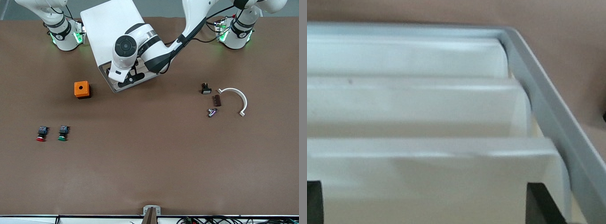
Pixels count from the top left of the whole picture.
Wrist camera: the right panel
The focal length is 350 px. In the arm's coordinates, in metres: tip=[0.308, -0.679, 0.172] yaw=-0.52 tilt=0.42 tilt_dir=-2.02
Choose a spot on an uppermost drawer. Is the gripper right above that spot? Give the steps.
Uppermost drawer: at (418, 218)
Going straight down, the gripper lands at: (426, 171)
Error right in the image ≈ -0.006 m
Error up in the image ≈ -0.037 m
Image right, in the arm's axes = (cos(yaw), sin(yaw)) = (cos(-0.52), sin(-0.52)) = (0.868, -0.497)
Image up, in the arm's axes = (-sin(yaw), cos(yaw)) = (0.497, 0.868)
Move = error right · image right + error up · image up = -0.006 · (0.868, -0.497) + (-0.037) · (0.497, 0.868) = (-0.024, -0.029) m
Target = tip + move = (0.308, -0.679) + (-0.024, -0.029) = (0.284, -0.708) m
Distance to move = √((-0.024)² + (-0.029)²) = 0.038 m
Lined up (within 0.02 m)? 0.038 ≥ 0.02, so no
